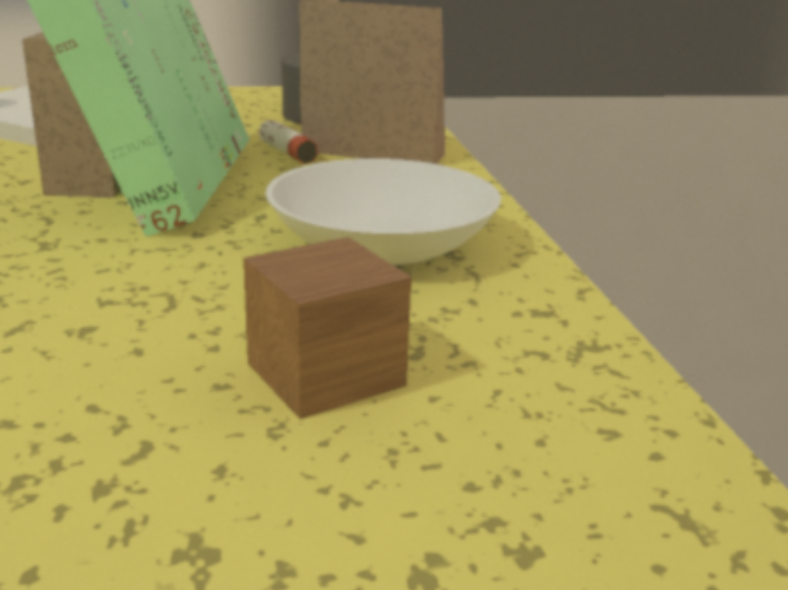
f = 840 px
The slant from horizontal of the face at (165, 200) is 90°.
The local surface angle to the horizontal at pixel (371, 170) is 57°.
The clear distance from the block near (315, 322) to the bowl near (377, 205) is 4.7 cm.
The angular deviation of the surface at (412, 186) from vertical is 40°.
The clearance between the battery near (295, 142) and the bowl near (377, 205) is 9.9 cm.
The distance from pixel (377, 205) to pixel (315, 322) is 21.4 cm.
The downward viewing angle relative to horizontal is 25°.
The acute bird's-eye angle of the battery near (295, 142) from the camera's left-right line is 58°.
